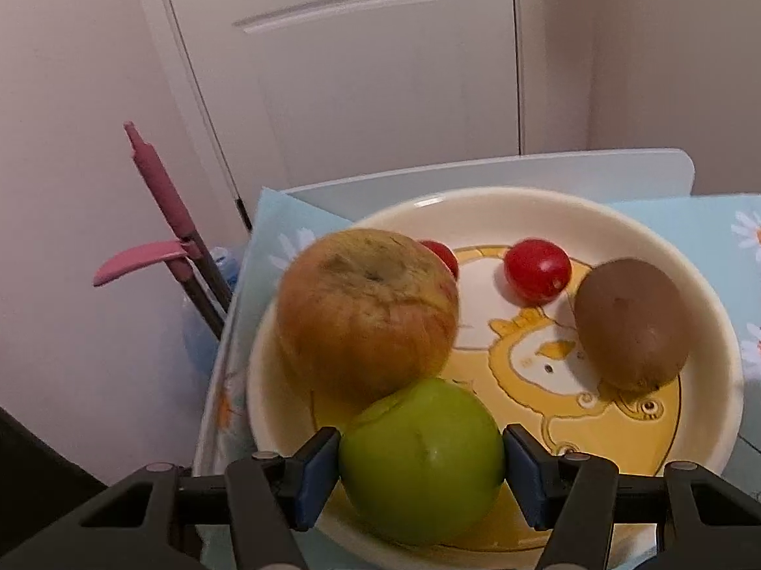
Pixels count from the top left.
1. Would pulling the kiwi located at column 629, row 312 to the left bring it closer to the centre of the photo?
Yes
2. Which arrow key, left or right, moves a cursor on this image from the green apple located at column 423, row 459 toward the kiwi located at column 629, row 312?
Right
